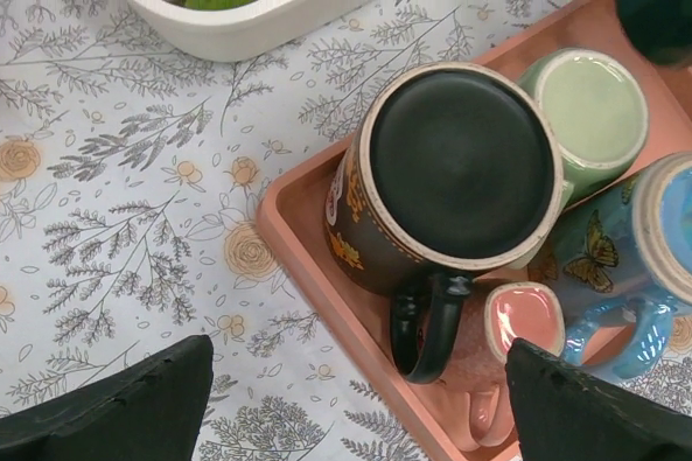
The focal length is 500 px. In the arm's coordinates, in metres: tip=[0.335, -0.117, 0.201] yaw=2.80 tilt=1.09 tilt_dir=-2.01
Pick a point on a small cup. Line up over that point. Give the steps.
Small cup: pixel (578, 82)
Going straight down, the gripper lands at: (308, 372)
Offset right in the picture ≈ 0.139 m
Offset up in the picture ≈ 0.158 m
Picture right, in the arm's axes = (cos(yaw), sin(yaw)) = (cos(2.80), sin(2.80)) = (-0.942, 0.335)
Picture up, in the arm's axes = (-sin(yaw), cos(yaw)) = (-0.335, -0.942)
Move = offset right × picture right + offset up × picture up = 0.139 × (-0.942, 0.335) + 0.158 × (-0.335, -0.942) = (-0.184, -0.102) m
Target = tip + move = (0.335, -0.117) + (-0.184, -0.102) = (0.151, -0.219) m
Length of the move = √((-0.184)² + (-0.102)²) = 0.210 m
Already lined up (within 0.02 m)? 0.210 ≥ 0.02, so no
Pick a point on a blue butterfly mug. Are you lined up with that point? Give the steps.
Blue butterfly mug: pixel (657, 253)
Going straight down, the gripper lands at: (308, 372)
Offset right in the picture ≈ 0.158 m
Offset up in the picture ≈ 0.053 m
Picture right, in the arm's axes = (cos(yaw), sin(yaw)) = (cos(2.80), sin(2.80)) = (-0.942, 0.335)
Picture up, in the arm's axes = (-sin(yaw), cos(yaw)) = (-0.335, -0.942)
Move = offset right × picture right + offset up × picture up = 0.158 × (-0.942, 0.335) + 0.053 × (-0.335, -0.942) = (-0.167, 0.003) m
Target = tip + move = (0.335, -0.117) + (-0.167, 0.003) = (0.168, -0.114) m
Length of the move = √((-0.167)² + 0.003²) = 0.167 m
Lined up (within 0.02 m)? 0.167 ≥ 0.02, so no
